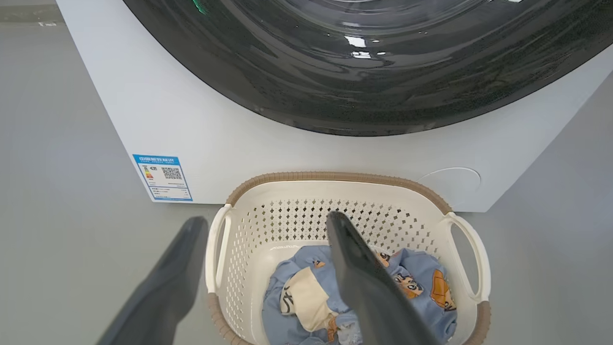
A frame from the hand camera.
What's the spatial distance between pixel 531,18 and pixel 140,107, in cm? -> 37.8cm
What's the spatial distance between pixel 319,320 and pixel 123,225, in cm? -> 33.3cm
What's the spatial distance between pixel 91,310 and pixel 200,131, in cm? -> 28.2cm
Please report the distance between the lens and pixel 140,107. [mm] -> 325mm
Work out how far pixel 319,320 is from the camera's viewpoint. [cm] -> 34.1cm
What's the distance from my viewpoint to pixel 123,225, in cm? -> 45.3cm
